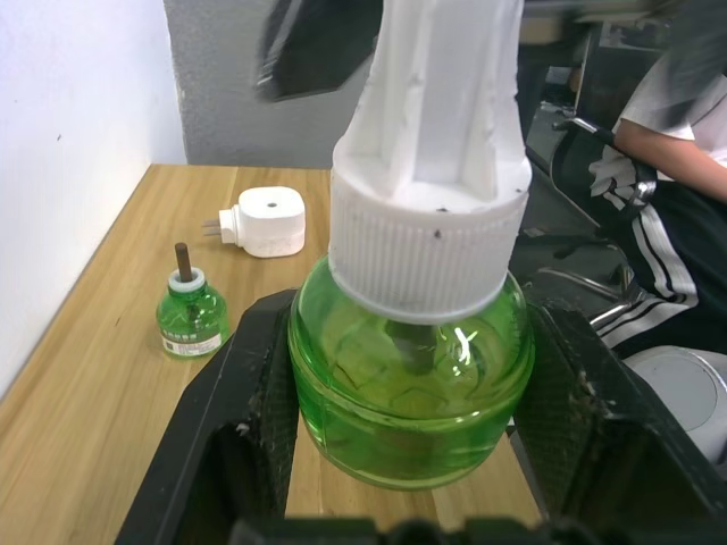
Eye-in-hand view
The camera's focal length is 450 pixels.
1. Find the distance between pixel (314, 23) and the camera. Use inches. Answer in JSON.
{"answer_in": 3.7}
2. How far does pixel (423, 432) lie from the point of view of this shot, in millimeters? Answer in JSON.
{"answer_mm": 66}
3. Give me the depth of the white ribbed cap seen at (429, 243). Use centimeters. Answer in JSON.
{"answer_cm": 5.6}
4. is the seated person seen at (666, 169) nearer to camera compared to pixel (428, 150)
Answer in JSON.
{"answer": false}
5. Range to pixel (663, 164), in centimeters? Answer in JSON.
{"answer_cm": 86.2}
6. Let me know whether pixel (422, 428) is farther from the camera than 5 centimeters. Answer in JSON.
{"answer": true}
